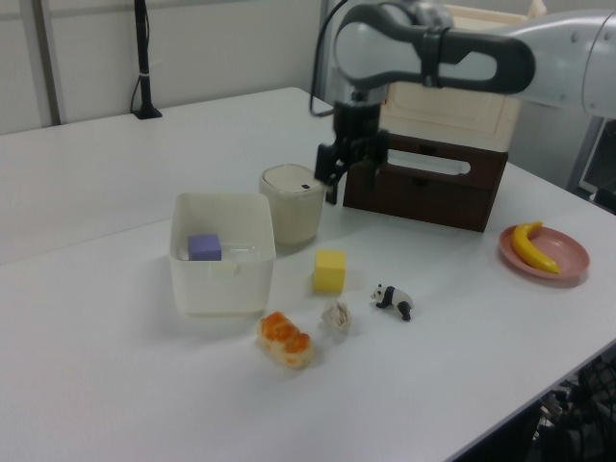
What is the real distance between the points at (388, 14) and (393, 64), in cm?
6.9
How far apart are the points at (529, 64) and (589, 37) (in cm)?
6.2
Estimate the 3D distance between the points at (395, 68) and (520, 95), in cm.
14.9
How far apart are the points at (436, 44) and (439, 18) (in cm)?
13.1
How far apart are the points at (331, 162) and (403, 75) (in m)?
0.234
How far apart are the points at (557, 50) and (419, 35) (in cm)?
15.2
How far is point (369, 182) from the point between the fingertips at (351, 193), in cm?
4.4
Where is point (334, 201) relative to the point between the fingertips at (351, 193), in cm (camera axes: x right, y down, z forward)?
-3.1, 1.5, -3.7
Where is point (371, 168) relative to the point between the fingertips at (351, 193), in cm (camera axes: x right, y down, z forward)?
3.4, -4.3, 0.8
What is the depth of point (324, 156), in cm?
91.3
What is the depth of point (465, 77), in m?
0.664
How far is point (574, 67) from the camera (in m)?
0.615
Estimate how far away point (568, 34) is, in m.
0.617
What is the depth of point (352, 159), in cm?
93.7
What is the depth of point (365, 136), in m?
0.909
